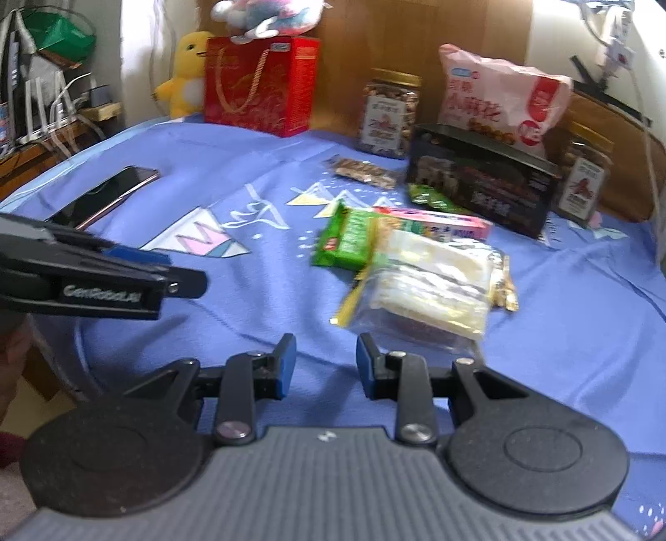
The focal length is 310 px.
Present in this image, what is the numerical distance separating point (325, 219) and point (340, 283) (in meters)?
0.095

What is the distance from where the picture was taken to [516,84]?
0.365m

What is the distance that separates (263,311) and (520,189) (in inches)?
12.50

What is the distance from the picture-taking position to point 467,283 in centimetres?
19.3

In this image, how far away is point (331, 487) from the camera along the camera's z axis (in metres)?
0.041

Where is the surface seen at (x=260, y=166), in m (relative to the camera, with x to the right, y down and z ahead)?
(-0.084, -0.132, 0.392)

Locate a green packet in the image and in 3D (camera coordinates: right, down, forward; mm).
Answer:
(348, 239), at (19, -21, 246)

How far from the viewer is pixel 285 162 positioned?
411 millimetres

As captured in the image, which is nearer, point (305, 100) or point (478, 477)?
point (478, 477)

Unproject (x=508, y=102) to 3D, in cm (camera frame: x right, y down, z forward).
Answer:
(29.8, -26.3, 38.2)

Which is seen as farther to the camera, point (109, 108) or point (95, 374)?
point (109, 108)

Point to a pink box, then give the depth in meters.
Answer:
(441, 223), 0.281 meters

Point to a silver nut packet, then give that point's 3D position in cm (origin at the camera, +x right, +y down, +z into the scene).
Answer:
(364, 171), at (5.4, -12.5, 39.2)

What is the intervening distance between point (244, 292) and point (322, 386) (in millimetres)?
92

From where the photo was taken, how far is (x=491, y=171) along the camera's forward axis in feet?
1.054

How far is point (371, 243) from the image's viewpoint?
0.239 meters

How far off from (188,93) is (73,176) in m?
0.321

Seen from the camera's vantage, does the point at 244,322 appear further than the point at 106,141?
No

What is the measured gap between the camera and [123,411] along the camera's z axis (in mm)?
53

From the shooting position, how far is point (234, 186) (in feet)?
1.121
